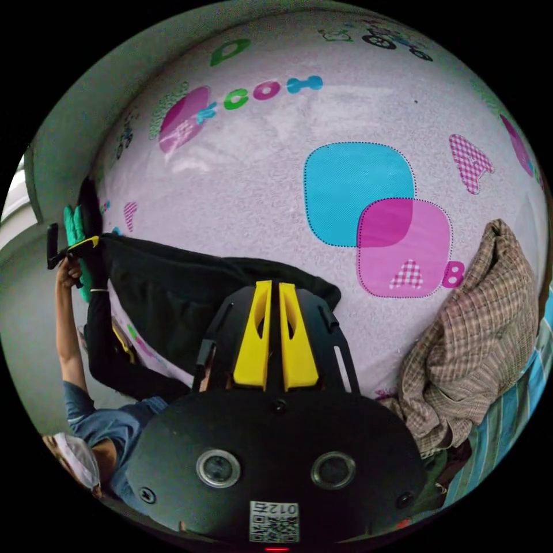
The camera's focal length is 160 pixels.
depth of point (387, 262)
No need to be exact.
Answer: About 17 cm.
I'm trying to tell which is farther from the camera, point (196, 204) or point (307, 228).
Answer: Point (196, 204).
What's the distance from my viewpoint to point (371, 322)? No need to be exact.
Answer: About 20 cm.
